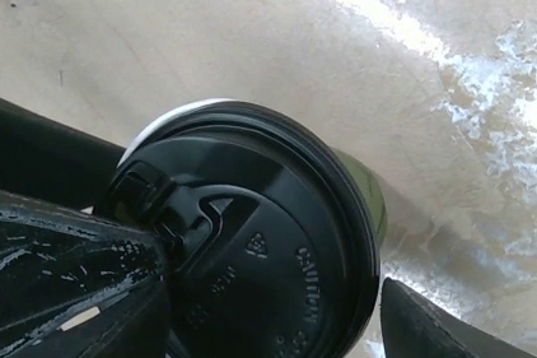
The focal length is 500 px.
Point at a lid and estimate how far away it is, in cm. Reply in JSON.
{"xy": [257, 210], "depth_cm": 13.1}
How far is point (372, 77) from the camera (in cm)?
23.6
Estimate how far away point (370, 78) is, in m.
0.24
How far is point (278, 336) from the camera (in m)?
0.14
